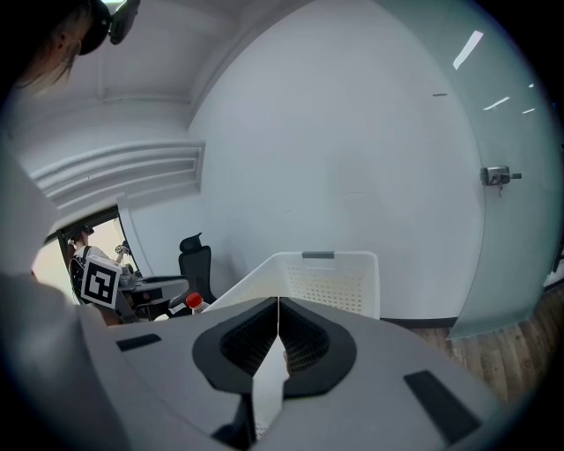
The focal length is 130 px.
1. Can you tell how far the white perforated basket seen at (334,284) is from the camera? Give it in cm. A rough figure will do.
29 cm
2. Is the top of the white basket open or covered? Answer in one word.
Open
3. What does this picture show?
A wide-angle view from a gripper shows a white plastic basket in front of a white wall, with a frosted glass door on the right and a black chair on the left.
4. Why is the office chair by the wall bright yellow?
The office chair isn't yellow; it is black.
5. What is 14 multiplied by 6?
14 multiplied by 6 is 84.
6. Let me know the depth of the surface at (251,248). Give it in cm. A rough figure will do.
130 cm
7. Along the viewing direction, how far away is the surface at (199,211)? Give it in cm. A rough figure will do.
158 cm
